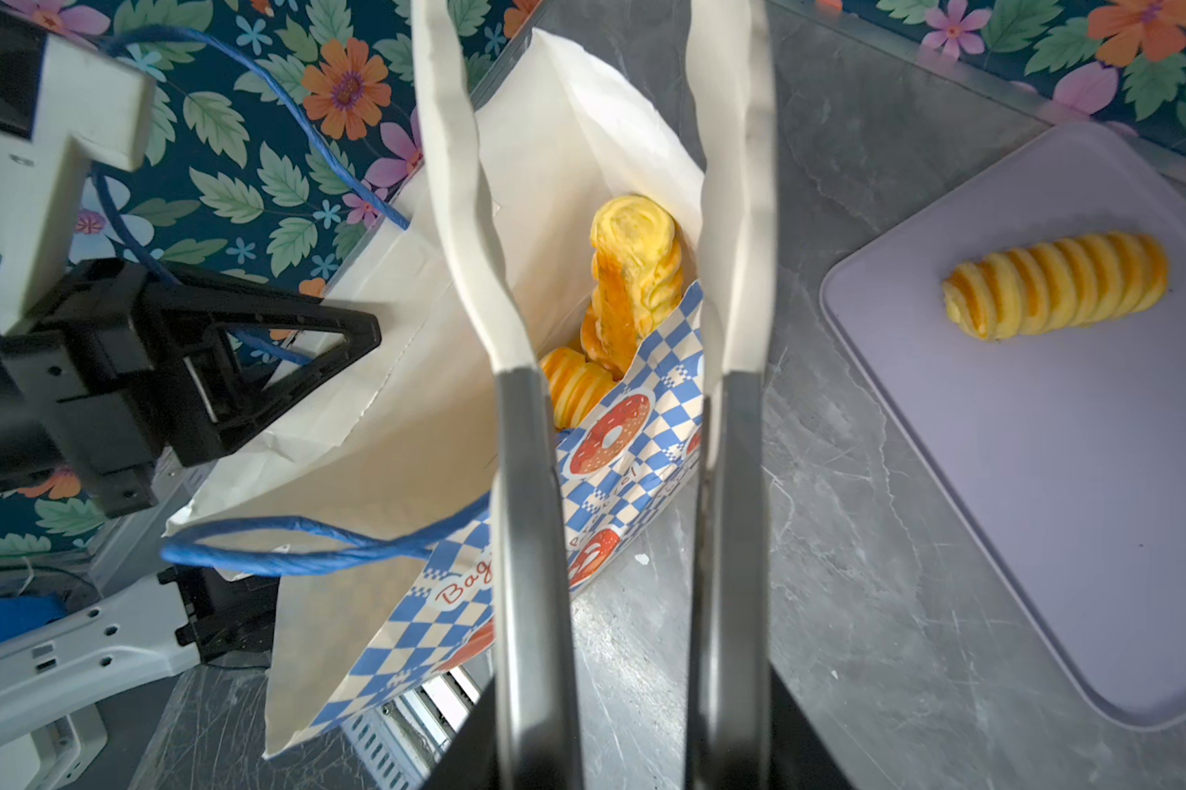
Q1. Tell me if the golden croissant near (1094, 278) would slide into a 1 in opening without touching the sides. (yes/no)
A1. No.

